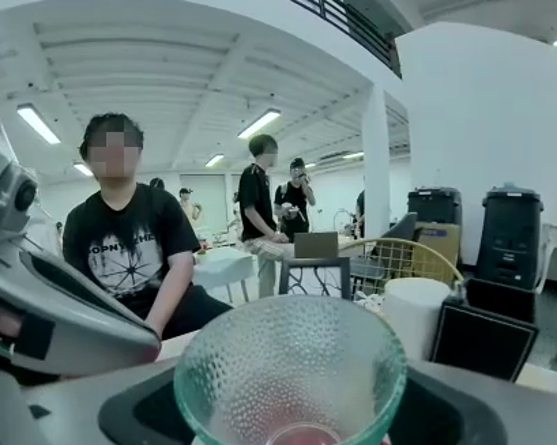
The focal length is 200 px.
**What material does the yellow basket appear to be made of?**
Metal wire, by appearance.

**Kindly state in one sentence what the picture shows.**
The picture shows a wide-angle view across a cluttered table in a large white room, with a translucent textured vessel in front and several people beyond it.

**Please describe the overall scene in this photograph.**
The photograph shows a spacious indoor area with white walls, a white ceiling and bright strip lights. A textured, translucent greenish vessel is prominent in the foreground, with a white cylindrical object, a dark open box and a yellow wire basket on the surface behind it. A person in a black T-shirt sits on the left, and several other people stand further back.

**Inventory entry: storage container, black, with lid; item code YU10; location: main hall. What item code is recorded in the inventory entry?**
YU10

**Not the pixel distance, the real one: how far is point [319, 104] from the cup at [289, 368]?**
~3.56 metres

